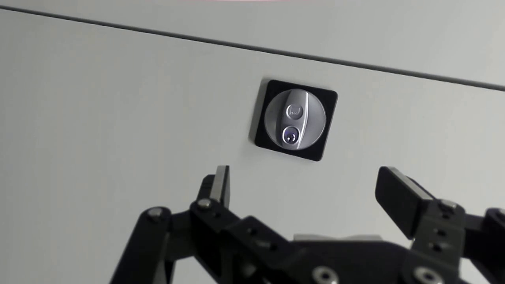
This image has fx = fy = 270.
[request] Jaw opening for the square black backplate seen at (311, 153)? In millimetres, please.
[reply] 85
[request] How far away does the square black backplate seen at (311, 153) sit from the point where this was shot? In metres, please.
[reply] 0.33
